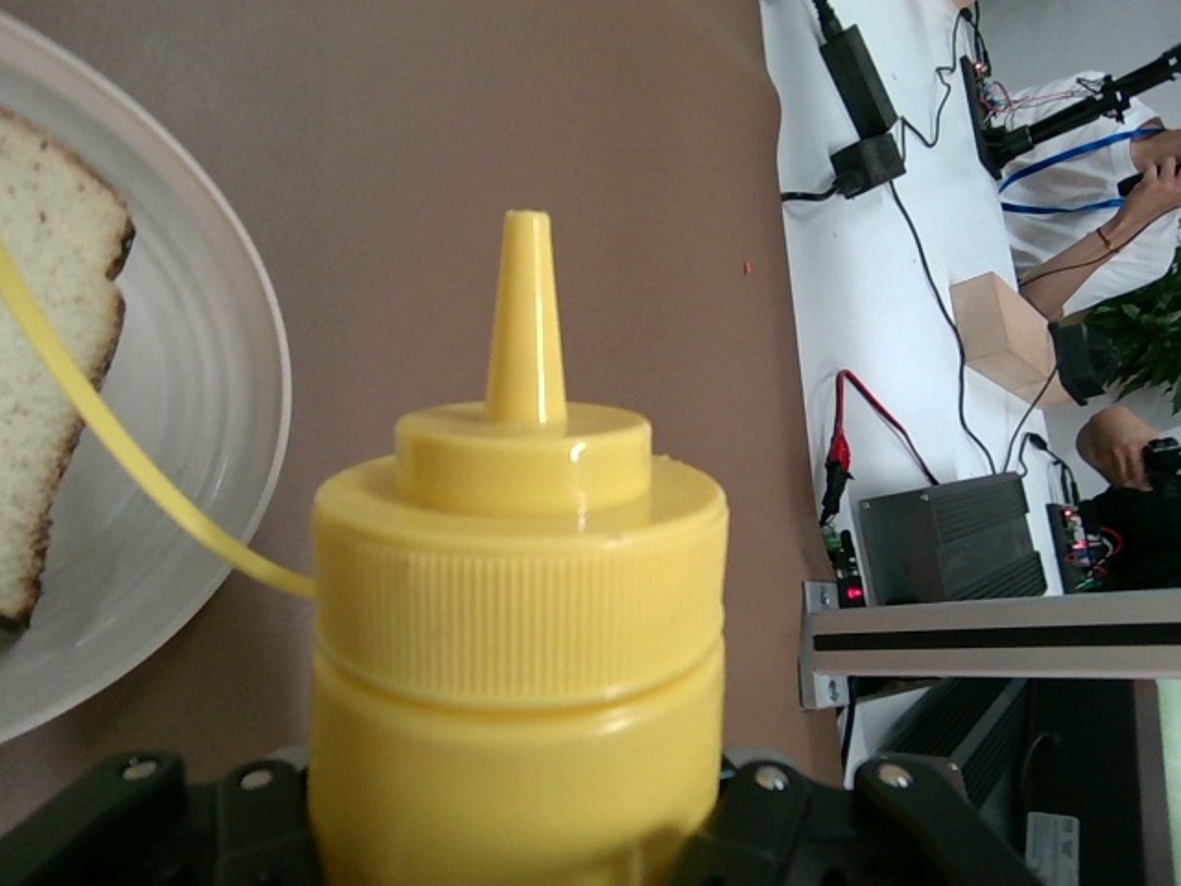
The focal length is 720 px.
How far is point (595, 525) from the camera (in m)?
0.08
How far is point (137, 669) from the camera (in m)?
0.21
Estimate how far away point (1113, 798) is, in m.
0.49
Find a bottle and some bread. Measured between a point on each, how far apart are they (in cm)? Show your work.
Bottle: at (519, 610), depth ≈ 7.8 cm
Bread: at (41, 377), depth ≈ 19.0 cm
Offset across the image ≈ 14.5 cm
Depth offset = 19.0 − 7.8 = 11.2 cm
Straight-line distance = √(offset across the image² + depth offset²) = √(14.5² + 11.2²) = 18.3 cm
